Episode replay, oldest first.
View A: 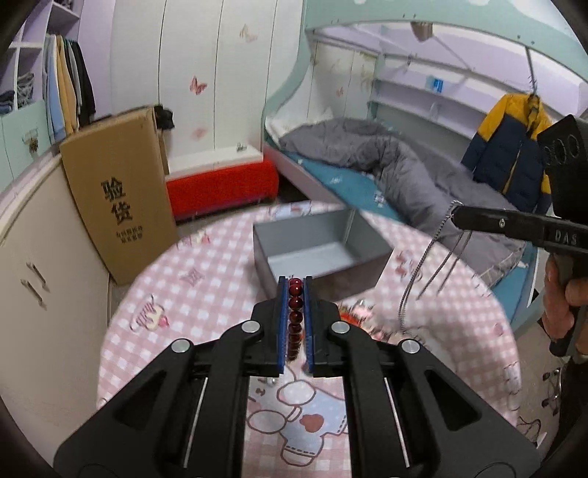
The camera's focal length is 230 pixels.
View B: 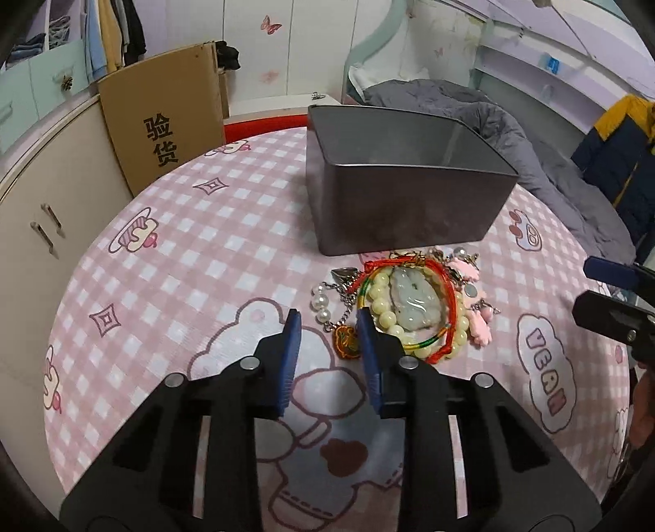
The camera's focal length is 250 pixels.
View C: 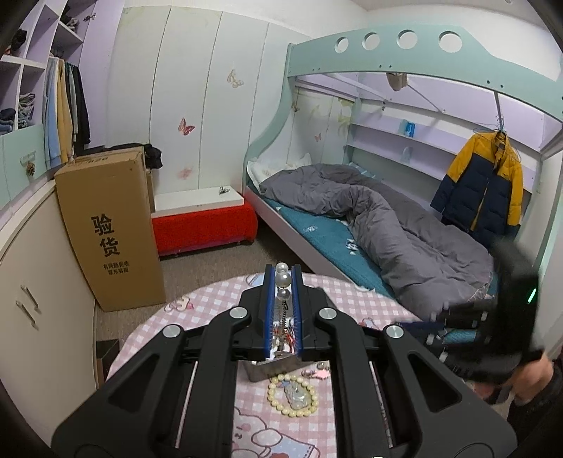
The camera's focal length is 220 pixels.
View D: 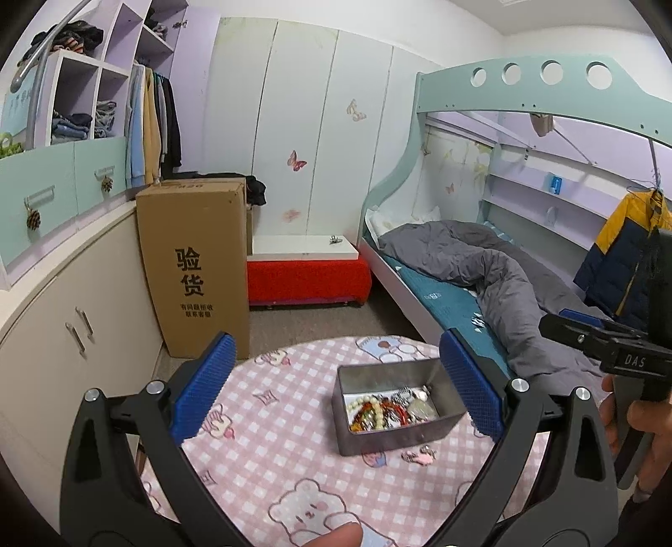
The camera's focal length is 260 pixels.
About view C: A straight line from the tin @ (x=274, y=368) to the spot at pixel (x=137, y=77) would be 166 centimeters long.
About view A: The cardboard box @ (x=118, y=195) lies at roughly 74 centimeters from the camera.
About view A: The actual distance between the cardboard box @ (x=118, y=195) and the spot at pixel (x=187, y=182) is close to 52 centimeters.
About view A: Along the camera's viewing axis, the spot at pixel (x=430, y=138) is 158 centimeters out.
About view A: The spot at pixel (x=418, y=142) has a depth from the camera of 132 centimeters.
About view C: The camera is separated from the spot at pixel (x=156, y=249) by 114 centimeters.
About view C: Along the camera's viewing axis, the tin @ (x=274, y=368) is 22 centimeters out.
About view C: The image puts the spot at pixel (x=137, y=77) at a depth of 98 centimeters.
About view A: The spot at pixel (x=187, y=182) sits 123 centimeters from the camera.
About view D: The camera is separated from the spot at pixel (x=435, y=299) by 111 centimeters.
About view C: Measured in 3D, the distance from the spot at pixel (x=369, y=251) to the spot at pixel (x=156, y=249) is 118 centimeters.
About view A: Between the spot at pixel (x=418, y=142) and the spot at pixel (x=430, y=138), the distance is 44 centimeters.
